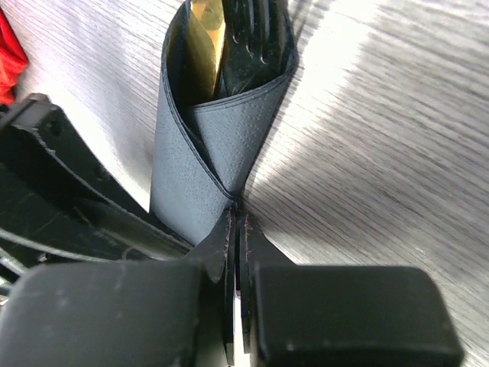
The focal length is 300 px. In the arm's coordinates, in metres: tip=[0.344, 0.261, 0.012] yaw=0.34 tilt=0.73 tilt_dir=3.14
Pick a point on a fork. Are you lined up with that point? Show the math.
Fork: at (255, 41)
Where the gripper would land if lowered vertically: (245, 215)
Gap right in the image ≈ 0.012 m
Gap up in the image ≈ 0.084 m
Image right, in the arm's axes = (cos(yaw), sin(yaw)) = (cos(0.34), sin(0.34)) = (0.943, 0.333)
Image up, in the arm's axes = (-sin(yaw), cos(yaw)) = (-0.333, 0.943)
Move = gap right × image right + gap up × image up = 0.012 × (0.943, 0.333) + 0.084 × (-0.333, 0.943) = (-0.017, 0.083) m
Target = tip + move = (0.344, 0.261) + (-0.017, 0.083) = (0.327, 0.344) m
Distance to move = √((-0.017)² + 0.083²) = 0.085 m
Lined up (within 0.02 m)? 0.085 ≥ 0.02, so no
